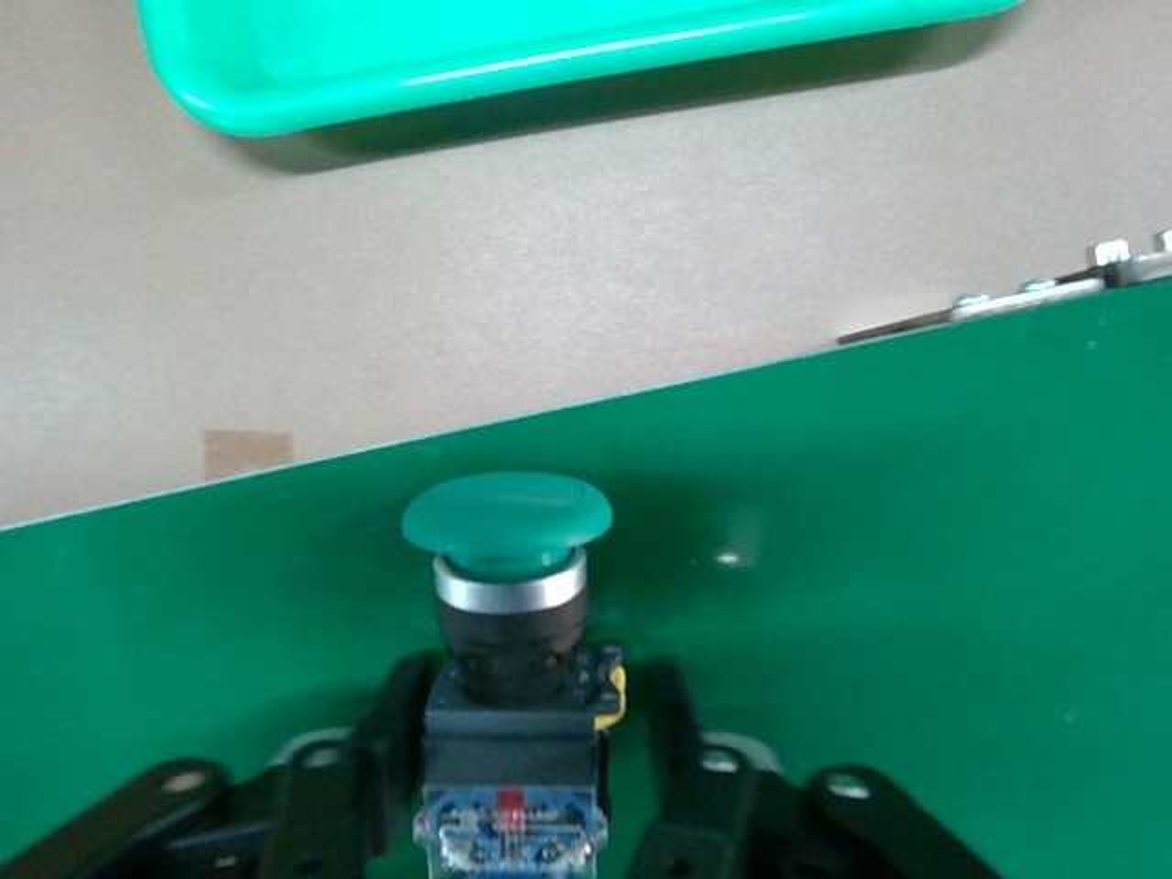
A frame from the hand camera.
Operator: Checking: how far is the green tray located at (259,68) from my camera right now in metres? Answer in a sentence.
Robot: The z-distance from the camera to the green tray located at (259,68) is 0.211 m.
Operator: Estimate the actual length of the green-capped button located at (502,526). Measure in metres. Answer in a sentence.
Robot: In the real world, the longest dimension of the green-capped button located at (502,526) is about 0.038 m.
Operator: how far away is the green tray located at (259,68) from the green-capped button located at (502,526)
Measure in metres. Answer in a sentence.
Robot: Going straight from the green-capped button located at (502,526) to the green tray located at (259,68) covers 0.174 m.
